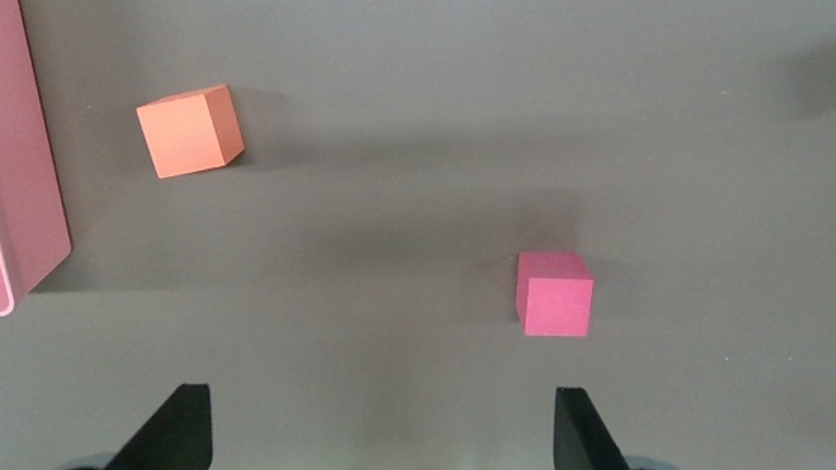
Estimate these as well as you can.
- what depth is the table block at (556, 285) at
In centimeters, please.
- 52.7cm
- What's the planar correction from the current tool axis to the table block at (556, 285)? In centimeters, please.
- right: 13.1cm, then down: 6.5cm
